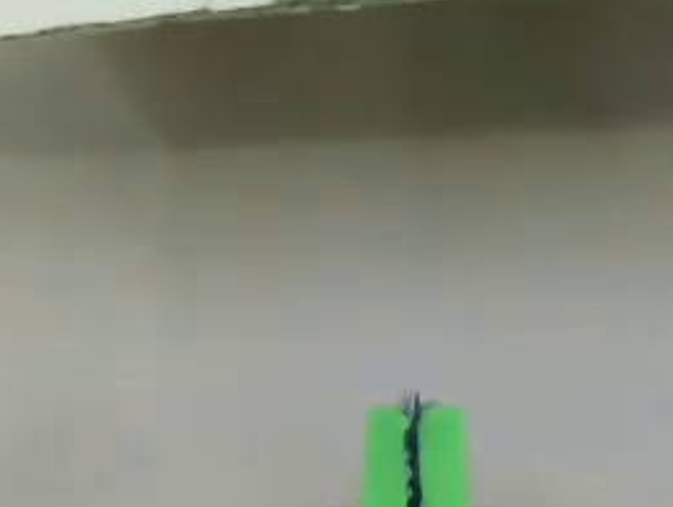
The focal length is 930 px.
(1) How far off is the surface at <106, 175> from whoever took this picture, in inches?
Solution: 10.3 inches.
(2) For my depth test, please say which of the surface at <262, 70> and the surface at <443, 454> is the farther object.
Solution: The surface at <262, 70>.
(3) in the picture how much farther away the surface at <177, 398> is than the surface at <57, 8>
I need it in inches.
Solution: 2.9 inches.
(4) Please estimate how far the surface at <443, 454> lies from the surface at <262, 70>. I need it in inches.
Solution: 6.5 inches.
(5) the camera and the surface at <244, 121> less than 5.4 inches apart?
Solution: No.
